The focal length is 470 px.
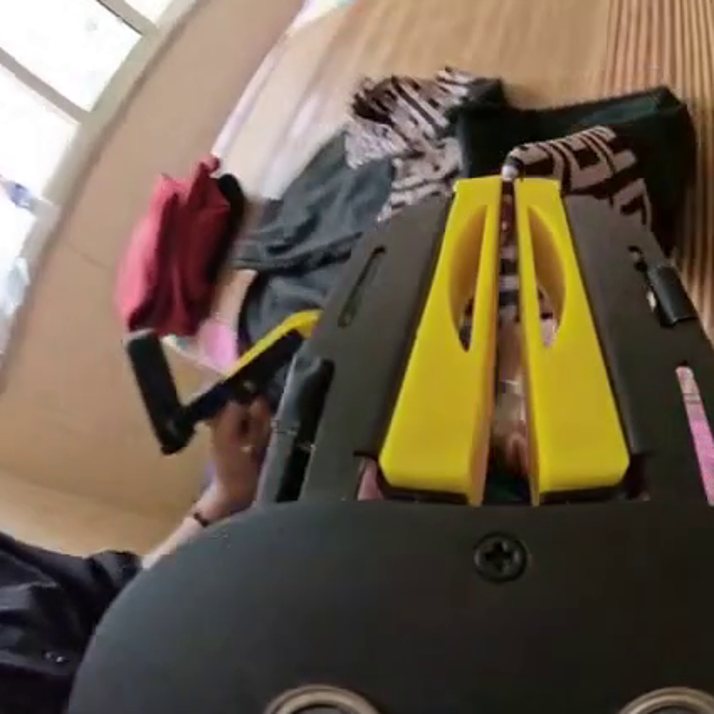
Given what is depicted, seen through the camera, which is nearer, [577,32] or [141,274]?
[577,32]

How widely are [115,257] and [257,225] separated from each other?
1066 millimetres

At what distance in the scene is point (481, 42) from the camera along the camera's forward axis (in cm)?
52.0

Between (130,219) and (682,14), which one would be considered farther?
(130,219)

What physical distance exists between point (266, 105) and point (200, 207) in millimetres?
410

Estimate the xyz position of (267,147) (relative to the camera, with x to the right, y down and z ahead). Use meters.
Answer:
(-0.214, -0.439, 0.977)

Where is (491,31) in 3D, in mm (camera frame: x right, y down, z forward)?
(165, -432, 511)

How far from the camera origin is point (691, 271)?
10.58 inches

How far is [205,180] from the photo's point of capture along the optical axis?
2.902 ft

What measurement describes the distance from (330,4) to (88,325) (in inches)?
53.59

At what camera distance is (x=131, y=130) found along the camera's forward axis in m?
1.55

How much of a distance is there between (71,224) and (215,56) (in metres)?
0.84

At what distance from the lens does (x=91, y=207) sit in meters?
1.56

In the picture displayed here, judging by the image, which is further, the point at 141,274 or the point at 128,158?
the point at 128,158

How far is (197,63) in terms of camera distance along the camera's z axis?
158.7cm

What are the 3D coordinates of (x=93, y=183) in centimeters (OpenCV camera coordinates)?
(-98.1, -52.7, 154.5)

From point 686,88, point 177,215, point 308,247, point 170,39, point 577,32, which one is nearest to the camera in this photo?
point 686,88

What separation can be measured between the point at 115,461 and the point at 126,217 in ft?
2.97

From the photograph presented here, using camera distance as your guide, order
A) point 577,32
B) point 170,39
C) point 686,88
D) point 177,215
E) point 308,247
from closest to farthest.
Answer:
1. point 686,88
2. point 577,32
3. point 308,247
4. point 177,215
5. point 170,39

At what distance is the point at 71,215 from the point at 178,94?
0.60 meters

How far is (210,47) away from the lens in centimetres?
158.7

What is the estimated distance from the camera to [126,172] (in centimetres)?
158.8

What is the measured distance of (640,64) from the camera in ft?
1.06
